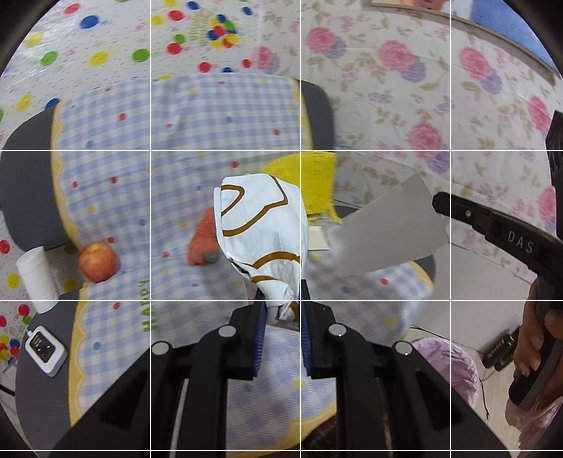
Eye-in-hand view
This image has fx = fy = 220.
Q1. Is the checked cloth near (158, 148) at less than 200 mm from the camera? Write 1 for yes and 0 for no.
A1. 0

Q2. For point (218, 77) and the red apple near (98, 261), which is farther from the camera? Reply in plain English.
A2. Point (218, 77).

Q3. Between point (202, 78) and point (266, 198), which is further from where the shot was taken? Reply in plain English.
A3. Point (202, 78).

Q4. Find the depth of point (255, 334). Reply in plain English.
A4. About 78 mm from the camera.

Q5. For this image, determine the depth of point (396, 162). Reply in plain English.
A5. It's roughly 557 mm from the lens.

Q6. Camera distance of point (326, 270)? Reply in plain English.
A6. That's 341 mm.

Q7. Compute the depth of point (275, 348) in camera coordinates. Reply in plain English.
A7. It's 214 mm away.

